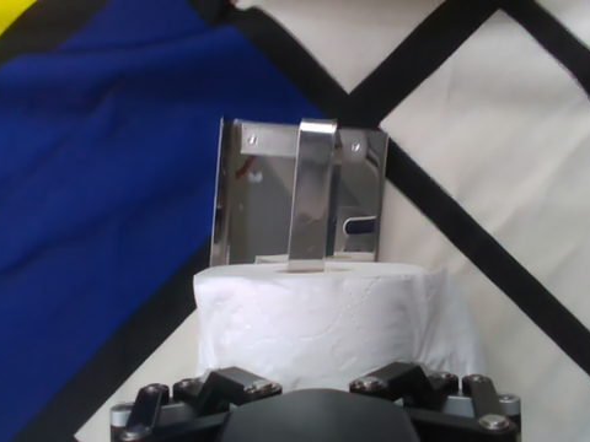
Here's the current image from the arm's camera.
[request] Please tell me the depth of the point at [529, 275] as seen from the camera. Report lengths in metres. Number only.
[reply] 0.344
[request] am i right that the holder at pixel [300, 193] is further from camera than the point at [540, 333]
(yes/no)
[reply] no
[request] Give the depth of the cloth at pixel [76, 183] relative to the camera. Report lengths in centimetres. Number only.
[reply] 34.7
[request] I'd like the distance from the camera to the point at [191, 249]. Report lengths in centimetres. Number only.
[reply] 34.6
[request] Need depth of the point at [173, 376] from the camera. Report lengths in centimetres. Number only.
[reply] 34.6
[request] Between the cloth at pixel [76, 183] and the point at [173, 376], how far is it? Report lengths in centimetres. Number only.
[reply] 13.2
